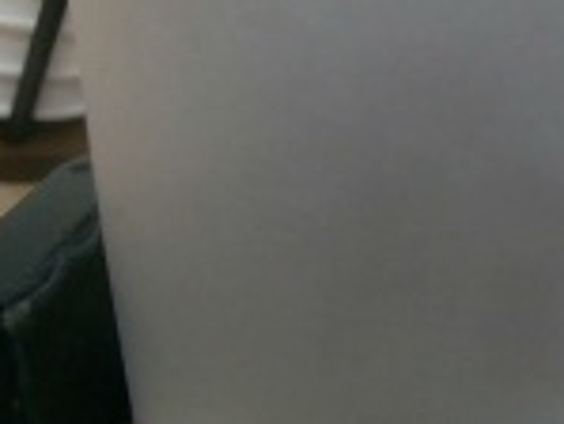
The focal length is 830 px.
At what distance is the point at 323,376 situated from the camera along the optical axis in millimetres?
52

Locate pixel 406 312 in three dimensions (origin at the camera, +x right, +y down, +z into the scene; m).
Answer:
(0.007, 0.006, 0.049)

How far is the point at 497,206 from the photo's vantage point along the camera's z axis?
0.145 ft

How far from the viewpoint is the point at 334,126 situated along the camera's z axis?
46 millimetres

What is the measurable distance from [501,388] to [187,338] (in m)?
0.021

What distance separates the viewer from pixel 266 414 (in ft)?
0.180

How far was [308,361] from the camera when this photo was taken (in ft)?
0.170

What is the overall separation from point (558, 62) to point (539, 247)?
1.1cm

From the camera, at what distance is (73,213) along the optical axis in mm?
80

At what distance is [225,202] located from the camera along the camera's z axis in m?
0.051

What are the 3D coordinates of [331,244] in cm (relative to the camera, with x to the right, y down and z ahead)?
(0.3, 0.2, 4.8)

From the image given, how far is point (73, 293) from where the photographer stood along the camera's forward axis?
7.3 cm

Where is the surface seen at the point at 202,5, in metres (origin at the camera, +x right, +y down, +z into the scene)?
(-0.004, -0.012, 0.048)

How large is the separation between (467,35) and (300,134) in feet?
0.037

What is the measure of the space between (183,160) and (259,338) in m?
0.012

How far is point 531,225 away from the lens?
44 mm
